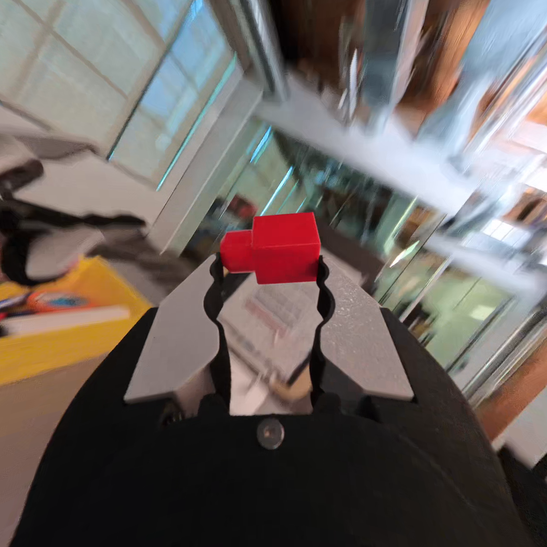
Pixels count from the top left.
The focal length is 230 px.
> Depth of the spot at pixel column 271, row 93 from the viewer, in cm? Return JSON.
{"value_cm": 298.3}
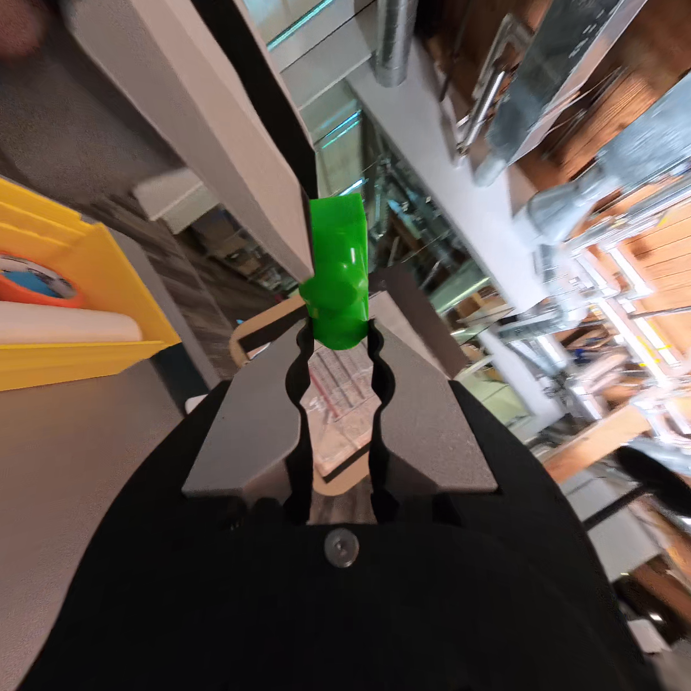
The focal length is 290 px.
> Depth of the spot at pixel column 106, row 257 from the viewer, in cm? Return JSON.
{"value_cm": 41.9}
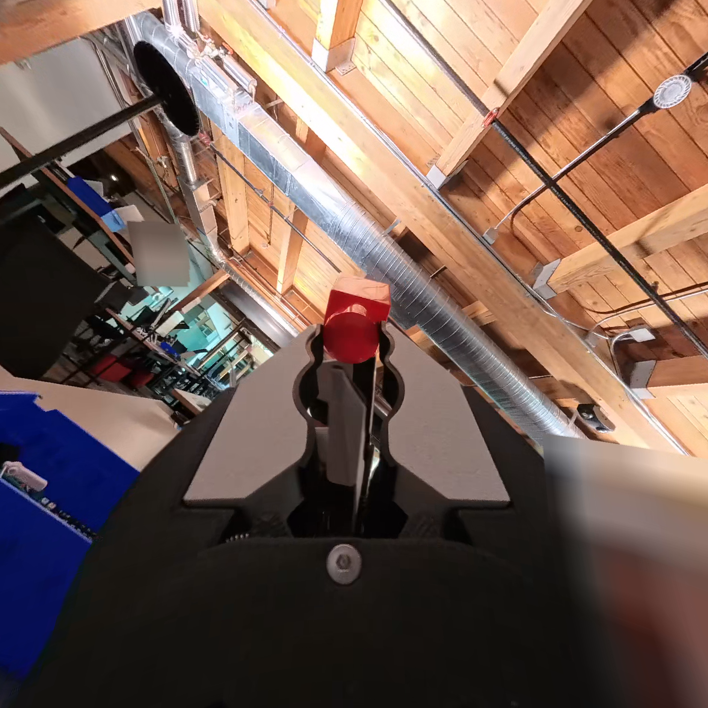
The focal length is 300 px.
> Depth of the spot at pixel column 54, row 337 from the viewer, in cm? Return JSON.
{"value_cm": 98.3}
